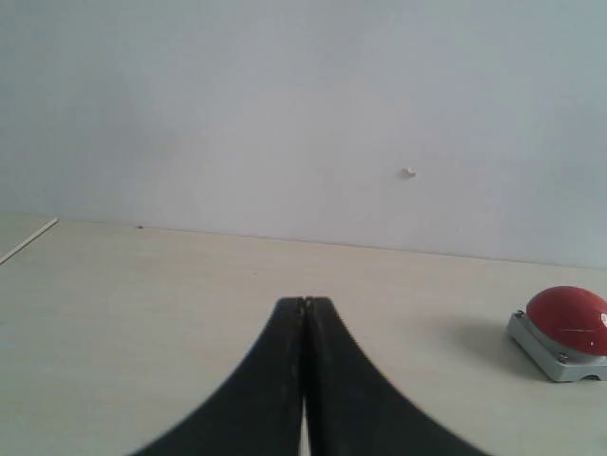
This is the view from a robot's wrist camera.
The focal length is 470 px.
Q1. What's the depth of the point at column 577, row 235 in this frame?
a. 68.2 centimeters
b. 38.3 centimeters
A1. a

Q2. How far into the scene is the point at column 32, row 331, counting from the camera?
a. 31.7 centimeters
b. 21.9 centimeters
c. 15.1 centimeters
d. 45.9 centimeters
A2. d

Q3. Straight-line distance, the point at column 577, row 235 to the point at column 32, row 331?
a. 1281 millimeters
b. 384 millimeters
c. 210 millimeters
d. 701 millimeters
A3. d

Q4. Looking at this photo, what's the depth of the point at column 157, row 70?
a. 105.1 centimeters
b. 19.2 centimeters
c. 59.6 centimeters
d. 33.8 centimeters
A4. c

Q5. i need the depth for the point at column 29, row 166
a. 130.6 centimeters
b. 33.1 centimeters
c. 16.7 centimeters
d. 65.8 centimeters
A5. d

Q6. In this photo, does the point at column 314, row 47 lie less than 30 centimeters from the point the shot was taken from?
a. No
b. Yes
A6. a

